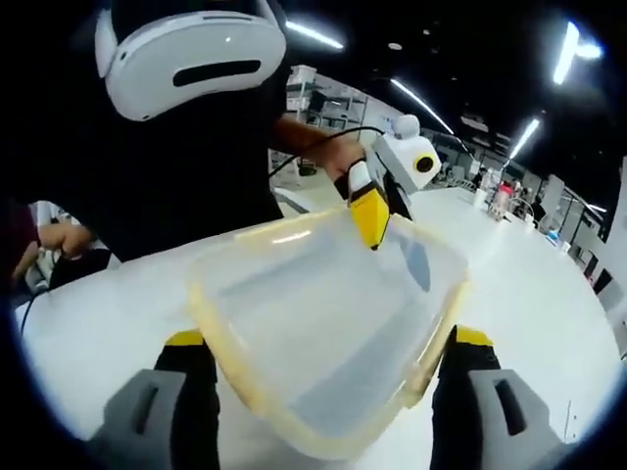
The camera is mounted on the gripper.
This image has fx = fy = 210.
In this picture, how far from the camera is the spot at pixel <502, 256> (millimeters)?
385 mm
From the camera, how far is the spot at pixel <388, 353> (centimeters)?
15.1 cm
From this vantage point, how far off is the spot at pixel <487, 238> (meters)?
0.467 m
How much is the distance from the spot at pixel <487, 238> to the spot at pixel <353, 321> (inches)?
21.2 in
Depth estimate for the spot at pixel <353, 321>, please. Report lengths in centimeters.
17.9 cm
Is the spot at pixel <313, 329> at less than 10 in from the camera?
yes
